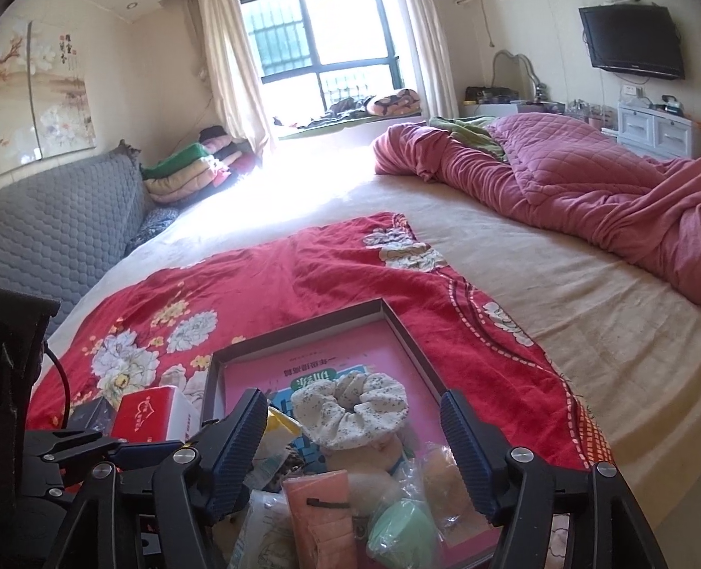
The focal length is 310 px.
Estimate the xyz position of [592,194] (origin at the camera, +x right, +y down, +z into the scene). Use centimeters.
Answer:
(45.9, -18.7, 44.2)

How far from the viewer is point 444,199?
0.761 meters

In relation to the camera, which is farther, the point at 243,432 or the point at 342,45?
the point at 342,45

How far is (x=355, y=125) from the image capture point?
266.2cm

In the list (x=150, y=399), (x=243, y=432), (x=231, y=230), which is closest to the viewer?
(x=243, y=432)

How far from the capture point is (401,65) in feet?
9.501

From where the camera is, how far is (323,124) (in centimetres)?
272.5

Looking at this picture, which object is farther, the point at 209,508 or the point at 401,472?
the point at 401,472

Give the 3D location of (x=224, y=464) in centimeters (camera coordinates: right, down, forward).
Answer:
(-3.6, 5.0, 7.2)

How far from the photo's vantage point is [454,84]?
254.7 cm

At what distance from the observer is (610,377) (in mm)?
220

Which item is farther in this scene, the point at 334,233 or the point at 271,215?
the point at 271,215

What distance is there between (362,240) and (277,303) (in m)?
0.225

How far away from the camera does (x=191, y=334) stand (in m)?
0.456

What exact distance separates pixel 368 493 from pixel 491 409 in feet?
0.450

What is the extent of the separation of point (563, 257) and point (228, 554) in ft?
1.854

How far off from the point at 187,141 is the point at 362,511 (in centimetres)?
297.7

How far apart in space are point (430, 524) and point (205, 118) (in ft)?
9.883

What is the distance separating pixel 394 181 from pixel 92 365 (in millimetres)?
1013

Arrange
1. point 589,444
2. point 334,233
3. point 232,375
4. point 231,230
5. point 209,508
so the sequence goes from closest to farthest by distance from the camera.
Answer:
point 209,508 < point 589,444 < point 232,375 < point 334,233 < point 231,230

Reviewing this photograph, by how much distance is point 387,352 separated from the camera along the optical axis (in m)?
0.329

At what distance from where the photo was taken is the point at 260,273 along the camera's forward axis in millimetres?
593

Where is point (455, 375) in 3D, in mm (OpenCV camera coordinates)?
(102, 87, 278)
